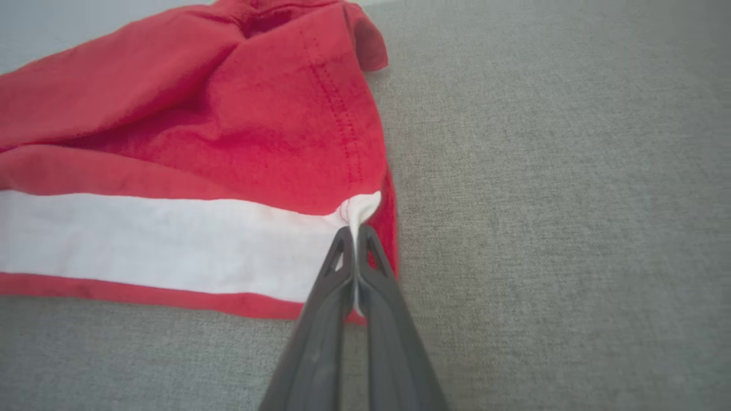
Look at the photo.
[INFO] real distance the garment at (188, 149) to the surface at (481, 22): 22 cm
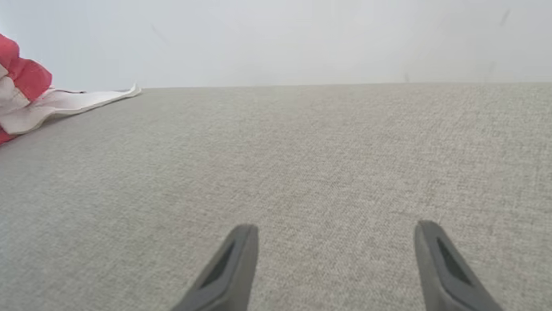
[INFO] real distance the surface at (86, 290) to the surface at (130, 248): 2 cm
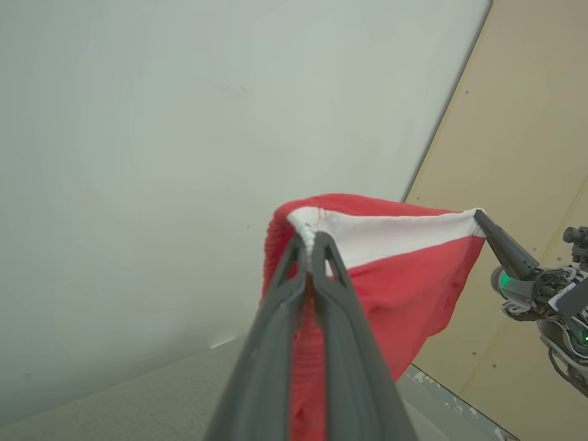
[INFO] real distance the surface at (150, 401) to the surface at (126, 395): 4 cm
